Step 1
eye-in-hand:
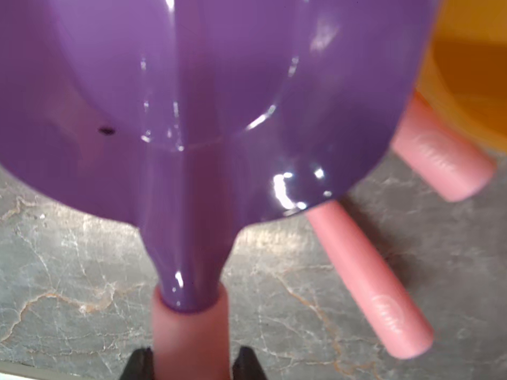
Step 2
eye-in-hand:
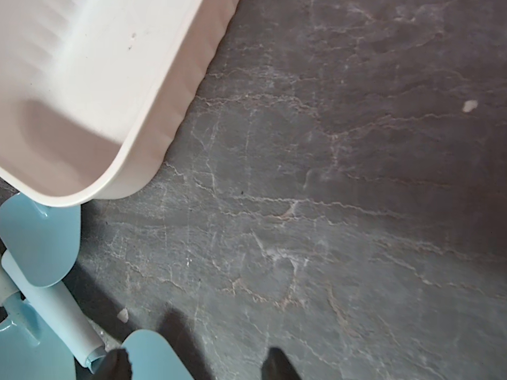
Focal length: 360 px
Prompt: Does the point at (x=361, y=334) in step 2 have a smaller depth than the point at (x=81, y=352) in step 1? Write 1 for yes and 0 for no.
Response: 1

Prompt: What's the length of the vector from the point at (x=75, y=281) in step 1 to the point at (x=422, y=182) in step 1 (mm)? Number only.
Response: 228

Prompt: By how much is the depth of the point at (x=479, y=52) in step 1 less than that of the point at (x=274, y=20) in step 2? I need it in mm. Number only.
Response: 48

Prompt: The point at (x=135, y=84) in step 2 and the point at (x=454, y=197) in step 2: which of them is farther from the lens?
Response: point at (x=135, y=84) in step 2

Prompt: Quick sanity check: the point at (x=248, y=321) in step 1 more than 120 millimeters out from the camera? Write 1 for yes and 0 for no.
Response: 1

